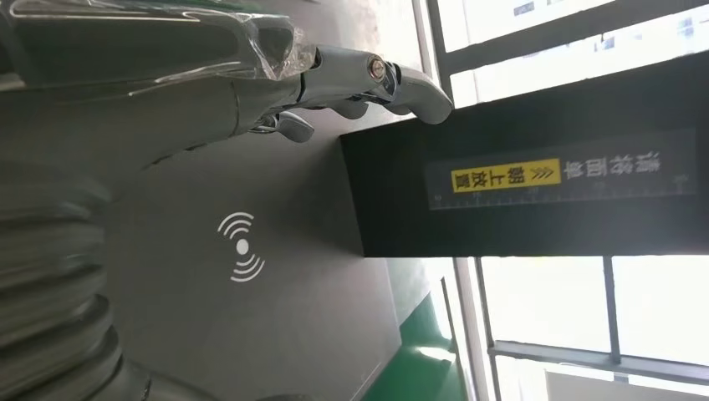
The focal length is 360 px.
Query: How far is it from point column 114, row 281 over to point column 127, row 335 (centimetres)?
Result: Somewhere around 3.0 cm.
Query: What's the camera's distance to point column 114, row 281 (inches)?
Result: Depth: 7.3 in.
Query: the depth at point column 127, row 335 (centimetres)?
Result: 19.0 cm from the camera.
